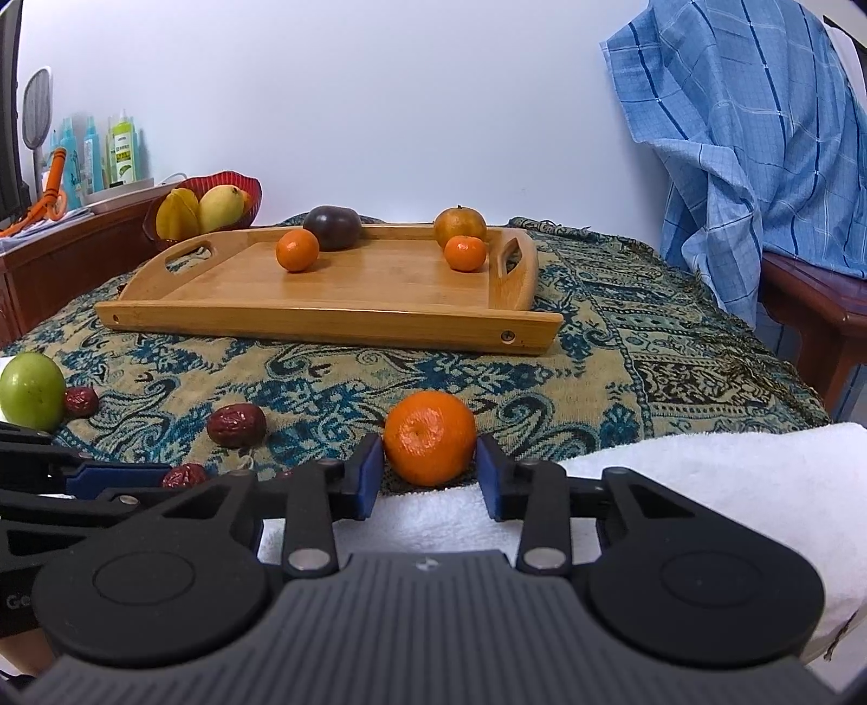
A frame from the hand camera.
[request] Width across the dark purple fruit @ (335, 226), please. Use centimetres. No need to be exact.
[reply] 6 cm, roughly.
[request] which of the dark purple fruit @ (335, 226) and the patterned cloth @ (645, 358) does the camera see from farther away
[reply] The dark purple fruit.
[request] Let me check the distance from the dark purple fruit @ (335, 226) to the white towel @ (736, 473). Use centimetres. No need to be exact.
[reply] Approximately 41 cm.
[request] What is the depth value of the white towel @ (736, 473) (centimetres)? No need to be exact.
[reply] About 13 cm.
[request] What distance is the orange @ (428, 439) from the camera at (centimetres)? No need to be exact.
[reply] 14 cm, roughly.
